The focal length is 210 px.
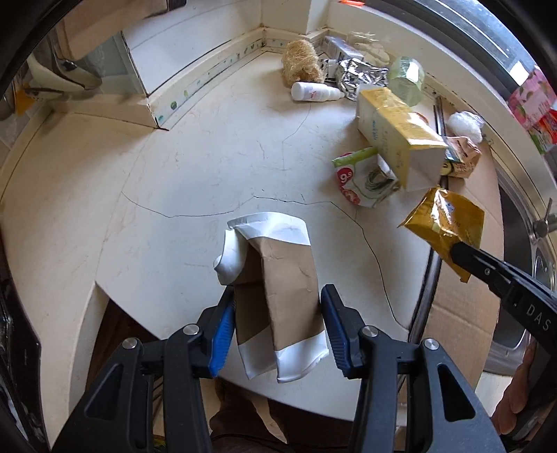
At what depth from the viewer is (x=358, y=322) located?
0.081 m

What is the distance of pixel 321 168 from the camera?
0.200 meters

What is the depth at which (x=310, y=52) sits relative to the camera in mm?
204

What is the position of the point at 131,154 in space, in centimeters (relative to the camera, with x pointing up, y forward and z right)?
(9.4, 19.4, -17.0)

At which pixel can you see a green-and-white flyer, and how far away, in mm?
(366, 178), 176 mm

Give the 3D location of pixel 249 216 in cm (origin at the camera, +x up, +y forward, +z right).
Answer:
(0.9, 9.4, -1.2)

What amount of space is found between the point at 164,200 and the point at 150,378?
16.1 centimetres

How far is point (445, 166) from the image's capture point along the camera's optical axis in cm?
18.4

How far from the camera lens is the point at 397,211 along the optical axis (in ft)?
0.635

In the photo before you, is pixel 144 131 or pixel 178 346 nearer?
pixel 178 346

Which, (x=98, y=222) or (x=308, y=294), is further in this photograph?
(x=98, y=222)

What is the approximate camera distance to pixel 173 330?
0.149m

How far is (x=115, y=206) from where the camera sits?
0.575 feet

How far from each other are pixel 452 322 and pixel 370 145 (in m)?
0.218

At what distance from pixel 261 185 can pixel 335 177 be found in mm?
73

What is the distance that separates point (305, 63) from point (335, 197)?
178 mm

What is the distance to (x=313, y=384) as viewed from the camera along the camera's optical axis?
0.143 metres
